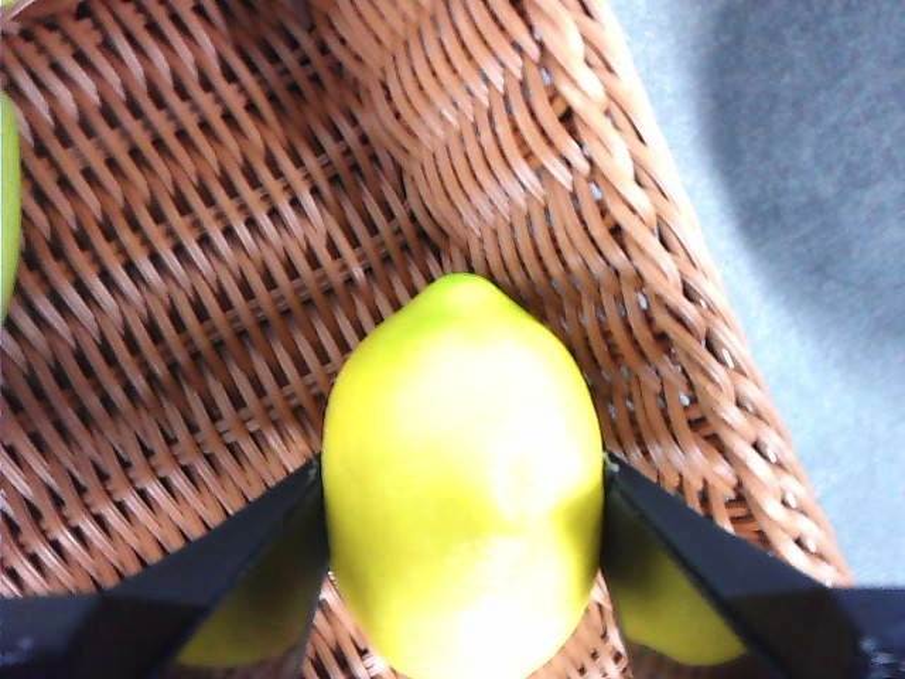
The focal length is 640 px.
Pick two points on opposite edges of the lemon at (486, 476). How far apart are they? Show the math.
Real span ≈ 4.9 cm
Endpoints: (324, 476), (601, 476)
Span in pixels = 601 - 324 = 277 px
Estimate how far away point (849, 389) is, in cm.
19.9
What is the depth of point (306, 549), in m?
0.113
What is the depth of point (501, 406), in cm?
10.5
